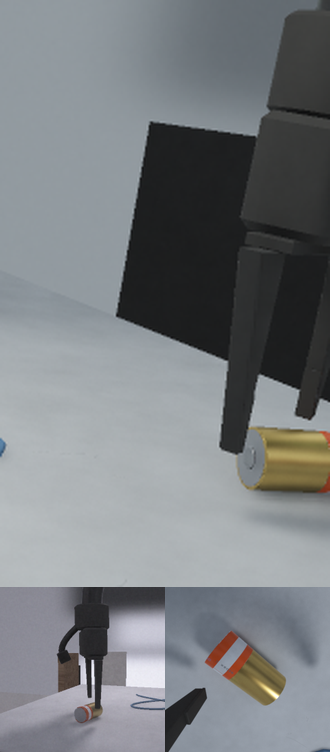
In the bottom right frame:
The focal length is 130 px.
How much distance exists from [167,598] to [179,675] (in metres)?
0.069

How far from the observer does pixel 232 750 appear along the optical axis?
18.3 cm

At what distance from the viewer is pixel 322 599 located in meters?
0.102

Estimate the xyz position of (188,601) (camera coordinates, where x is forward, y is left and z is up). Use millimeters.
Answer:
(112, 47, 55)

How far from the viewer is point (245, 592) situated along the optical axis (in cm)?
10.5

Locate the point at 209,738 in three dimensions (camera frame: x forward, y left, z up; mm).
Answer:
(176, 48, -89)

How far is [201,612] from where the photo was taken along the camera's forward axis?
0.376ft

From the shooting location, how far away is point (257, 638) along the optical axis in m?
0.119

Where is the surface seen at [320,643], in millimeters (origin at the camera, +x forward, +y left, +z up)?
(116, -68, 24)

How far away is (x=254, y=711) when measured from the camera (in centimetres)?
15.3

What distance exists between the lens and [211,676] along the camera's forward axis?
0.139 m

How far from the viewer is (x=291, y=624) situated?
0.365 feet

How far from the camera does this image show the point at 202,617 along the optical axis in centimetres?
11.6
